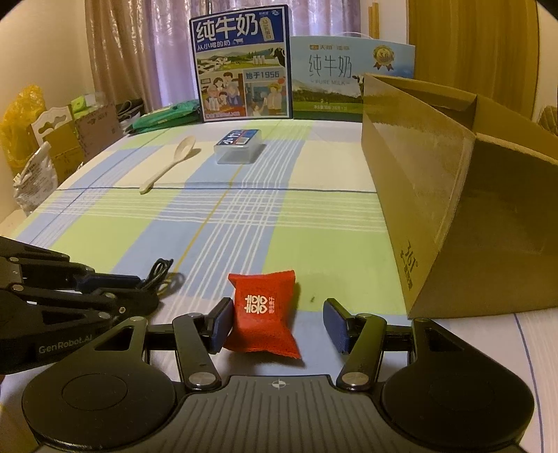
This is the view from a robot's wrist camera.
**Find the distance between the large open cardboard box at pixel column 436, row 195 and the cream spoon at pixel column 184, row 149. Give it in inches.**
16.4 in.

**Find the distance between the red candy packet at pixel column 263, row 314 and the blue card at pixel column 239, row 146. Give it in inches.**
11.4 in.

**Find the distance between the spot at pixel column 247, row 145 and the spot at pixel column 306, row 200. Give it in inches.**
5.5 in.

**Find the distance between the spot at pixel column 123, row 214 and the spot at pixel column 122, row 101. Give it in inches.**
69.3 in.

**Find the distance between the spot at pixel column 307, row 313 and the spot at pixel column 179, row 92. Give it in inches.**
66.0 in.

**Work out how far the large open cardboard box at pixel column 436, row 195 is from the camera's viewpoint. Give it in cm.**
12.5 cm.

